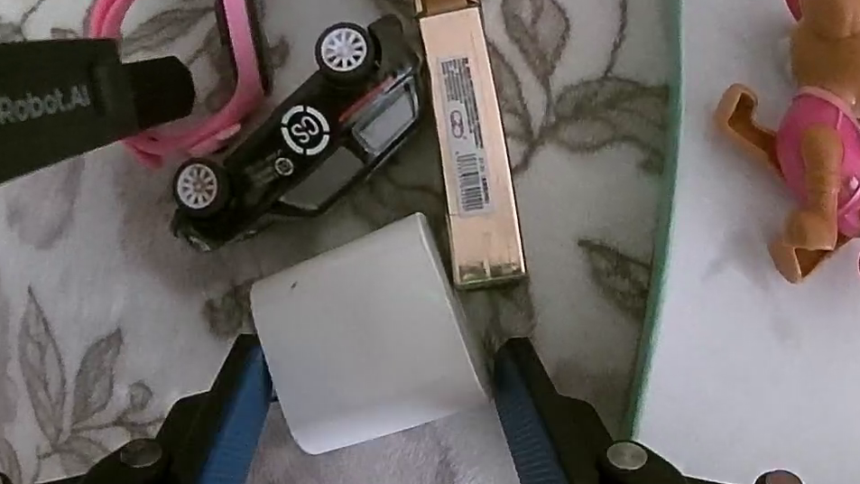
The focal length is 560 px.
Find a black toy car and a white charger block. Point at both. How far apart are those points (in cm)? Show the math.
Black toy car: at (359, 106), depth ≈ 11.7 cm
White charger block: at (369, 346), depth ≈ 10.6 cm
Difference across the image ≈ 4.9 cm
Depth difference = 11.7 − 10.6 = 1.1 cm
Straight-line distance = √(difference across the image² + depth difference²) = √(4.9² + 1.1²) = 5.0 cm
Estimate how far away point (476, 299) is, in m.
0.128
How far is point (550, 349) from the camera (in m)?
0.121
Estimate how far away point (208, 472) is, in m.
0.074
